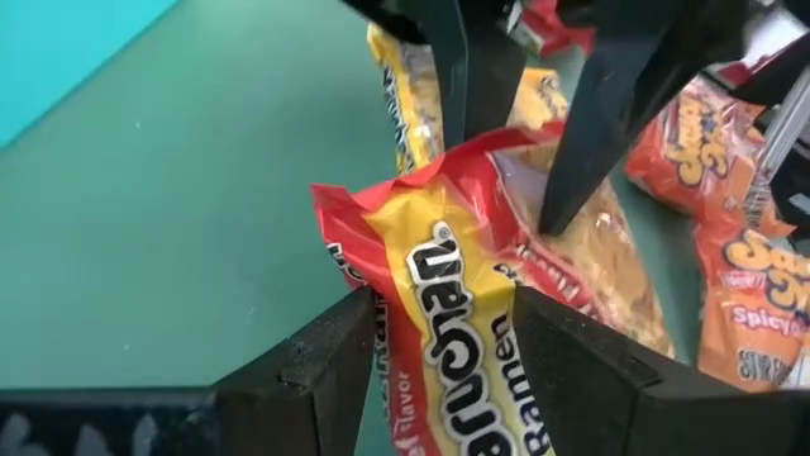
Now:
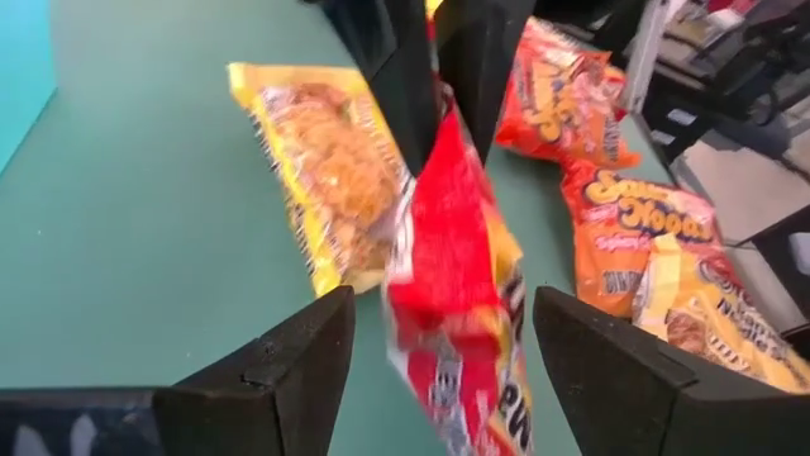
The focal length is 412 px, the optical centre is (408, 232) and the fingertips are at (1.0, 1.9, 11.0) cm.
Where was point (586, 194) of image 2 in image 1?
[727, 253]
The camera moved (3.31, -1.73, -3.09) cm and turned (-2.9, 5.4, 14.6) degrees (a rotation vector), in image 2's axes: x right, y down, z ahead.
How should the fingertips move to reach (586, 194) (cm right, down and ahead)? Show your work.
In image 1: (727, 253)
Lens distortion: small
Corrected for the turn = (727, 253) rotated by (2.9, -5.4, -14.6) degrees = (663, 160)
Shift in x = 663 - 586 = 77 px
Pixels from centre = 663 - 408 = 255 px
Depth = (focal length * move right - pixels from centre * move ahead) / shift = (412 * 3.31 - 255 * (-3.09)) / 77 = (1363.72 - (-787.95)) / 77 = 2151.67 / 77 = 27.9 cm
Right of the camera = (x - centre x) * depth / focal length = (586 - 408) * 27.9 / 412 = 12.1 cm
Down from the camera = (y - centre y) * depth / focal length = (194 - 232) * 27.9 / 412 = -2.6 cm
Offset = (right, down, depth) - fingertips = (12.1, -2.6, 27.9) - (1.0, 1.9, 11.0) = (11.1, -4.5, 16.9) cm
Would the fingertips close on that exact spot? no
